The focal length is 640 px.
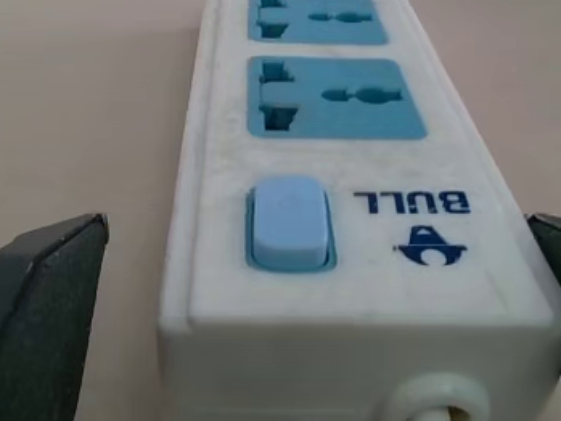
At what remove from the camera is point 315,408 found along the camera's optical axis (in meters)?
0.090

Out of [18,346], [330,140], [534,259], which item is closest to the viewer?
[18,346]

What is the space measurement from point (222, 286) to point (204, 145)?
34 mm

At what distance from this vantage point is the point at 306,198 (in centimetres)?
9.4

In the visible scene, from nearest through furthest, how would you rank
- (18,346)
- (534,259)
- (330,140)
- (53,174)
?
(18,346) → (534,259) → (330,140) → (53,174)

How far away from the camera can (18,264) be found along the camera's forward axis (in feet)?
0.247

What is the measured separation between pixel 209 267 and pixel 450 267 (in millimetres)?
33

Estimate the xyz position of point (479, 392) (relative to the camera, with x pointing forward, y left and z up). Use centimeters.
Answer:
(8.9, -2.7, -2.5)

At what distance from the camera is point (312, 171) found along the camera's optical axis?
0.105 meters

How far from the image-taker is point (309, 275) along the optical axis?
0.086 metres

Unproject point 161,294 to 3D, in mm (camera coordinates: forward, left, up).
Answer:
(84, 16, -11)

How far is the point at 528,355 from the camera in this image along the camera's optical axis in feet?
0.278

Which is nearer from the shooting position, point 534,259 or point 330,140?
point 534,259

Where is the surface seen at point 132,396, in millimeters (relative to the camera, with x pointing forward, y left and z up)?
(108, 25, -32)

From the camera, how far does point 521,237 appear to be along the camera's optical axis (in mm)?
95

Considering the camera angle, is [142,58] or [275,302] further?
[142,58]

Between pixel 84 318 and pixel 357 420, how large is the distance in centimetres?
4.2

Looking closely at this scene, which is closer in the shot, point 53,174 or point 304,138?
point 304,138

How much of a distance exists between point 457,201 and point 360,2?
0.266 ft

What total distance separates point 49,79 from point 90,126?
0.099 feet

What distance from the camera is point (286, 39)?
144 millimetres

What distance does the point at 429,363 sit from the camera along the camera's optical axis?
8.5cm
